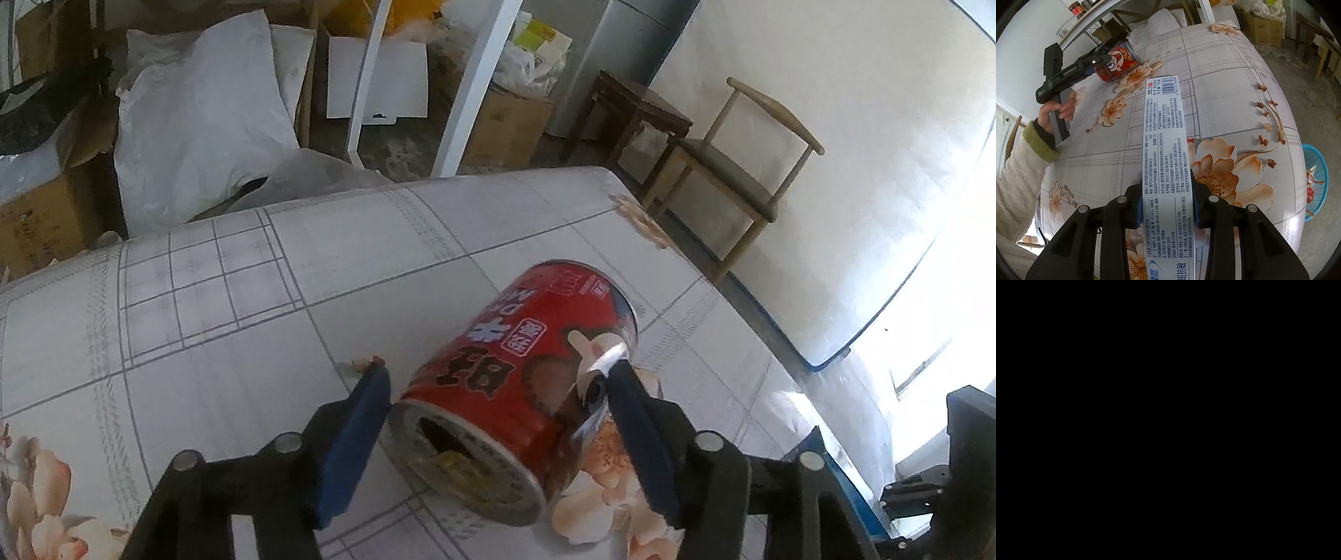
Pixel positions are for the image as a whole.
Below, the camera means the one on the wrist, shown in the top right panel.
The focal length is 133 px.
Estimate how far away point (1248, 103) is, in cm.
12.6
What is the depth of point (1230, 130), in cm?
12.6
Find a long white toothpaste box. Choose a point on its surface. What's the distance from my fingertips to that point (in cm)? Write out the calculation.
Where the fingertips would meet: at (1168, 178), depth ≈ 12.9 cm
Long white toothpaste box: at (1164, 138), depth ≈ 10.0 cm
Forward = object depth - fingertip depth = 10.0 - 12.9 = -2.9 cm
Right of the fingertips ≈ -0.3 cm
Down from the fingertips ≈ -4.0 cm
Total distance = sqrt(forward^2 + right^2 + down^2) = sqrt((-2.9)^2 + (-0.3)^2 + (-4.0)^2) = 4.9 cm
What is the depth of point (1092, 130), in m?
0.233
